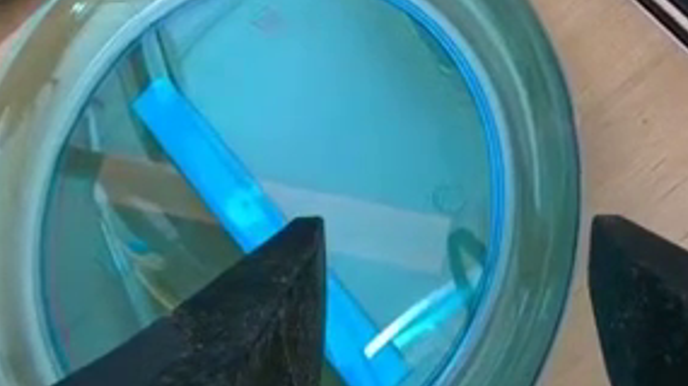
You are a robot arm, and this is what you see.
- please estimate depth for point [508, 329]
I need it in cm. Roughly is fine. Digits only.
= 15
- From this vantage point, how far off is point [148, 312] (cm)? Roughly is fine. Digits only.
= 19
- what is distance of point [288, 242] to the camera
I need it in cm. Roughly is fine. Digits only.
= 10
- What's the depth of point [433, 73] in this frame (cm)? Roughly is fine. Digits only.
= 17
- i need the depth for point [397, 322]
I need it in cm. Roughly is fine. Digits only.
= 17
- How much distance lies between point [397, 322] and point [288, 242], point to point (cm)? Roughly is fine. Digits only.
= 7
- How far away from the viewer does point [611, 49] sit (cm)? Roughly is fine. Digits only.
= 16
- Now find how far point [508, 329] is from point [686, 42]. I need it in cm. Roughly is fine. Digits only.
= 7
